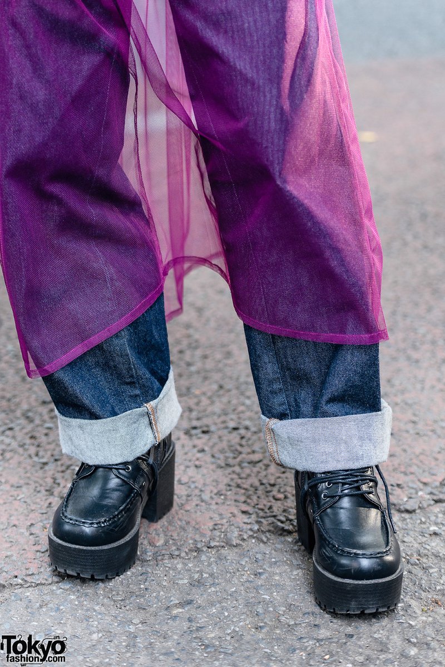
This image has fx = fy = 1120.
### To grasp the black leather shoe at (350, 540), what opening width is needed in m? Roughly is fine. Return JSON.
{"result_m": 0.1}

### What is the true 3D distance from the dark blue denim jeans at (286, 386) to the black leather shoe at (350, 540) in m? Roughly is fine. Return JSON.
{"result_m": 0.2}

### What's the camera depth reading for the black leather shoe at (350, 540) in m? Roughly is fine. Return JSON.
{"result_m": 1.3}

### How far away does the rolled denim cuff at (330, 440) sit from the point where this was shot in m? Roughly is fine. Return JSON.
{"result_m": 1.3}

